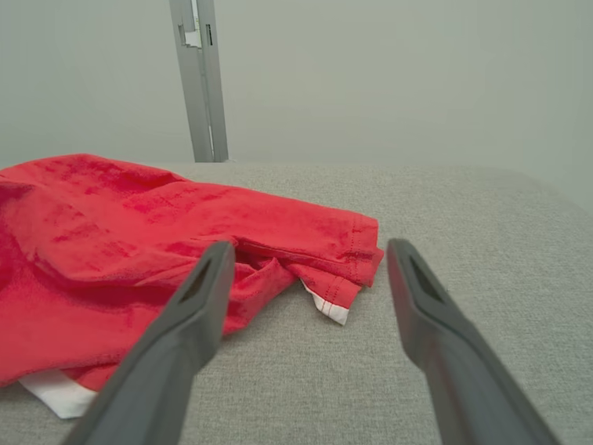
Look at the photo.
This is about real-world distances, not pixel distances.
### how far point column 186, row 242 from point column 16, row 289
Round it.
12 centimeters.

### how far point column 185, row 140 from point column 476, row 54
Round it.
58 centimeters.

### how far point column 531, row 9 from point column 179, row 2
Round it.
61 centimeters.

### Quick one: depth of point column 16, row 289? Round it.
25 centimeters.

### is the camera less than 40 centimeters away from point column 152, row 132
No.

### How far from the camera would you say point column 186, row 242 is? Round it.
24 centimeters.

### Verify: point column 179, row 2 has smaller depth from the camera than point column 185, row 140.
Yes.

